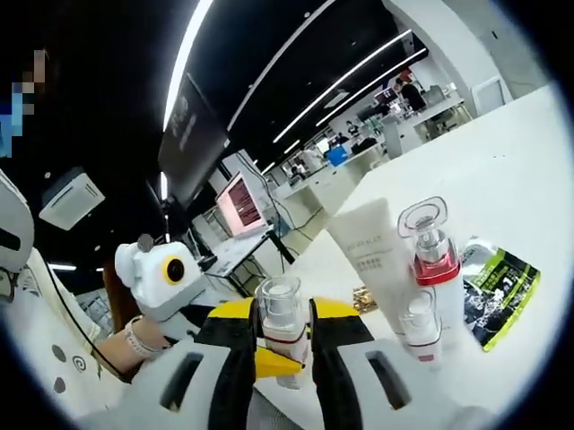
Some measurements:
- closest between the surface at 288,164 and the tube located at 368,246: The tube located at 368,246.
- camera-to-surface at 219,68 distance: 1.93 m.
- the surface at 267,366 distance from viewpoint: 0.10 m.
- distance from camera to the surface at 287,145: 5.03 m.
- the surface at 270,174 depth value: 5.22 m.
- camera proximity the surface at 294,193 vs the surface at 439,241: The surface at 439,241.
